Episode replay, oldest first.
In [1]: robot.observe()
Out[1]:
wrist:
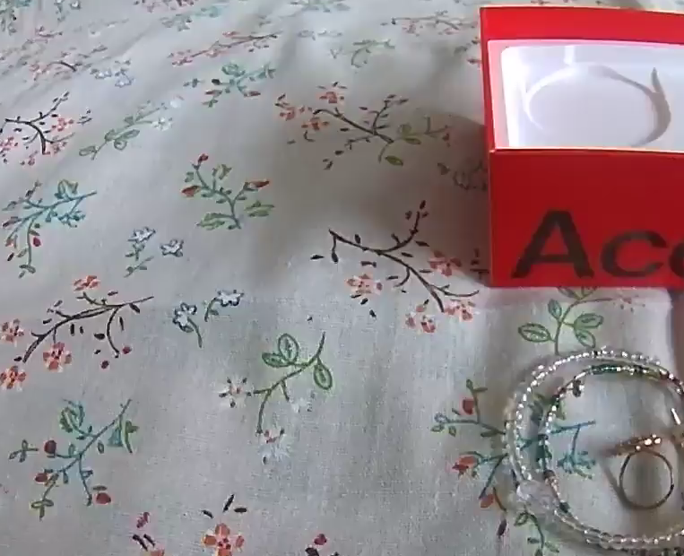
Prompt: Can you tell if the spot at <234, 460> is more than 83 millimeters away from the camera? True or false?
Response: true

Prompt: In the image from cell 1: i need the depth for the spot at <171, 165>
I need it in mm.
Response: 279 millimeters

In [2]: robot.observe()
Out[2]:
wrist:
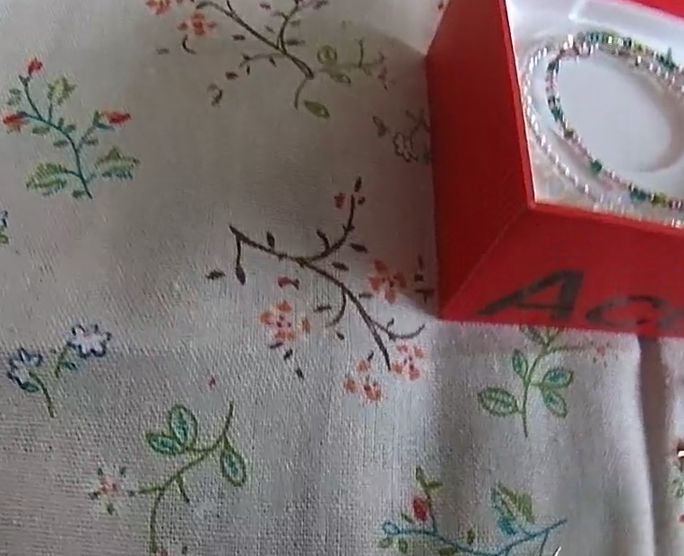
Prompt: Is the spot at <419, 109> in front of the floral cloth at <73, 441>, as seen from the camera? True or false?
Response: false

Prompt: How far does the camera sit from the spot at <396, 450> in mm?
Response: 145 millimeters

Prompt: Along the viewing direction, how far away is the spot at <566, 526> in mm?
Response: 144 millimeters

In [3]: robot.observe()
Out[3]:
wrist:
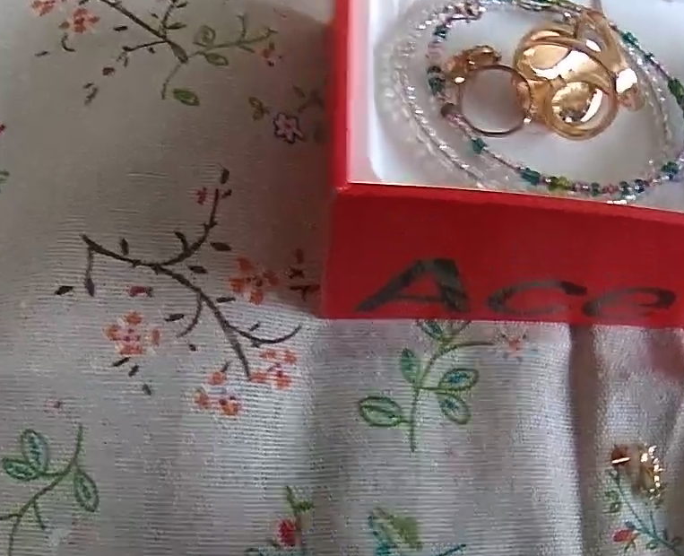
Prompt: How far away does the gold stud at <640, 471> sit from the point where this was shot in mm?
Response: 140 millimeters

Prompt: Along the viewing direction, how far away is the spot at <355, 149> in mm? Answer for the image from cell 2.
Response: 176 millimeters

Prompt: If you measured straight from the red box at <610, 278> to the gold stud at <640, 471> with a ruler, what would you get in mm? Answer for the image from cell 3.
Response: 51 millimeters

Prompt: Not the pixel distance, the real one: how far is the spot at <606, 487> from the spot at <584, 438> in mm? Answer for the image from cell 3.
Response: 13 millimeters

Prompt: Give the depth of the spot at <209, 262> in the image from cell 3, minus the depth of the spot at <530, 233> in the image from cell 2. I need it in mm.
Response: 21 millimeters

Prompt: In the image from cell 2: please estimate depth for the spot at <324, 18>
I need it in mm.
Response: 198 millimeters

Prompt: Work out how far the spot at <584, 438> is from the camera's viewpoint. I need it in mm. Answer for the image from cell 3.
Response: 143 millimeters

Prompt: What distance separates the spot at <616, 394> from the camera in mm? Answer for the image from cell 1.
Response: 178 millimeters

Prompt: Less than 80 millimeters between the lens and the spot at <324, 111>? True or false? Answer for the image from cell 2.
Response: false

